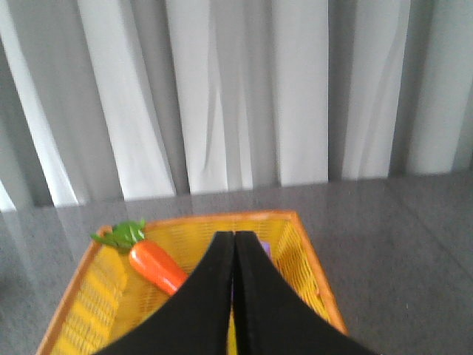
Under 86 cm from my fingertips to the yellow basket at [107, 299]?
yep
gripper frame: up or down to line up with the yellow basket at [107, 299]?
down
